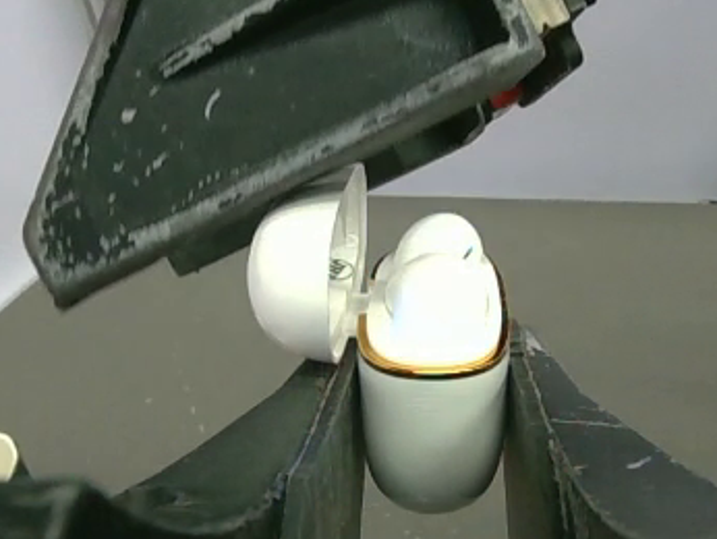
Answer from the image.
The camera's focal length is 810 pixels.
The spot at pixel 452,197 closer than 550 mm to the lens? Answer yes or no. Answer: No.
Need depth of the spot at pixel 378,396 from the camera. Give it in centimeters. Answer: The camera sees the spot at pixel 378,396 at a depth of 11.5 cm.
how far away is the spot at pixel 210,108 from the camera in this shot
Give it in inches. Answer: The spot at pixel 210,108 sits 4.7 in from the camera.
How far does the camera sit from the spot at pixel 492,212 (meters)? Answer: From where the picture was taken, the spot at pixel 492,212 is about 0.773 m away.
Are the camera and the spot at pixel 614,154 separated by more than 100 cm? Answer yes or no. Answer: No.
